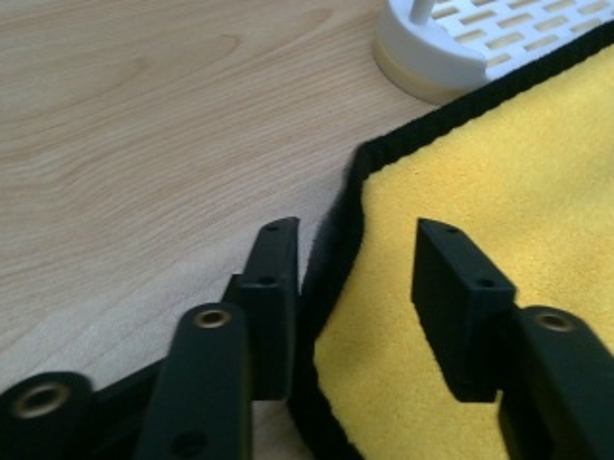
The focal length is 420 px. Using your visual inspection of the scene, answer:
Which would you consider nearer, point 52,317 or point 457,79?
point 52,317

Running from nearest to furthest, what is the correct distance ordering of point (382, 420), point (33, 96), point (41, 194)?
point (382, 420), point (41, 194), point (33, 96)

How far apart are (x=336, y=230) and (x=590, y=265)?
0.294 feet

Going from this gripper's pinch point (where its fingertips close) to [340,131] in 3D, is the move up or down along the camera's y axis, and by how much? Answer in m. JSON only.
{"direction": "up", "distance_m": 0.046}

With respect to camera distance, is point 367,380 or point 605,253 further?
point 605,253

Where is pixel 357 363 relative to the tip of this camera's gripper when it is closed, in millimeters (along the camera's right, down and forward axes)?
(2, 32, 8)

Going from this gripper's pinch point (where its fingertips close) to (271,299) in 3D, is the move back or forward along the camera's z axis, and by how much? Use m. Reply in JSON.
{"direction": "back", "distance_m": 0.037}

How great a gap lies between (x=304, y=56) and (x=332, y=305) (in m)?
0.116

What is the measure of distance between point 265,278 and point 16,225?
102mm

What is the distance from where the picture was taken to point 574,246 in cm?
14.6

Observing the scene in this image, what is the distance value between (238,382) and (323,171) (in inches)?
4.23

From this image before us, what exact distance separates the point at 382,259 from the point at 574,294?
2.57 inches

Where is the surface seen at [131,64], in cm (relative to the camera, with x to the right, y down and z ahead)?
(-7.3, -6.9, 17.4)

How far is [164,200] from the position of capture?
142 millimetres

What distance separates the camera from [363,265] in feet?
0.445

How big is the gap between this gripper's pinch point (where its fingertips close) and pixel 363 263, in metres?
0.025

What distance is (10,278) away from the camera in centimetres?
12.4

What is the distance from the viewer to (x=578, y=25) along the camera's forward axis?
19.3 centimetres

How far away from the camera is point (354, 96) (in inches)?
6.88

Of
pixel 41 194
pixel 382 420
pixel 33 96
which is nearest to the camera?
pixel 382 420

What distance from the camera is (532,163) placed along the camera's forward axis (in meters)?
0.164

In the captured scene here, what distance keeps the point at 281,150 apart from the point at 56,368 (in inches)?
3.91

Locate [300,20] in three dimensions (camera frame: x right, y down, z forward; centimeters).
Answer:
(-0.3, -10.1, 19.8)

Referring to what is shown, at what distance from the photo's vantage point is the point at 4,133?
5.94 inches

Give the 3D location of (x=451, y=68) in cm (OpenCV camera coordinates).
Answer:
(5.6, -6.3, 16.0)

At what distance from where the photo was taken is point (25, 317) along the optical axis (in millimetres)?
119
